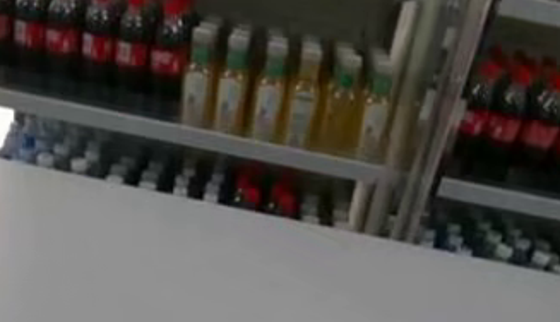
Q1. Depth-wise, which is further back, pixel (163,81) or pixel (57,307)?
[A] pixel (163,81) [B] pixel (57,307)
A1. A

Q2. What's the depth to pixel (14,26)?
[A] 4.171m [B] 8.066m [C] 2.157m [D] 1.115m
A2. D

Q3. What's the depth to pixel (506,151)?
[A] 1.884m [B] 2.982m [C] 4.722m [D] 1.190m
A3. D

Q4. Depth to pixel (280,185), please.
[A] 1.271m [B] 2.532m
A4. A

Q5. Range to pixel (242,143)?
[A] 1.152m [B] 0.736m [C] 2.825m [D] 1.804m
A5. A

